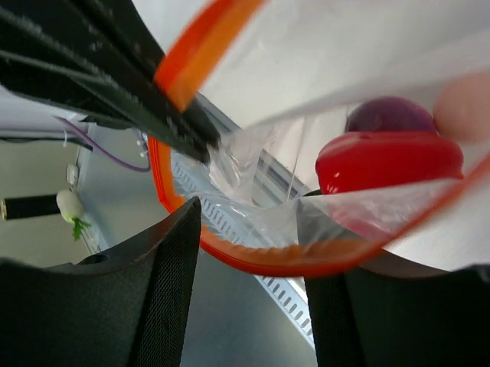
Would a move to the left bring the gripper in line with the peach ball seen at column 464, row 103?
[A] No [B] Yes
A

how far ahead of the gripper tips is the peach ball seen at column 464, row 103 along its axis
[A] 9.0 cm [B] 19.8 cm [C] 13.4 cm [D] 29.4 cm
C

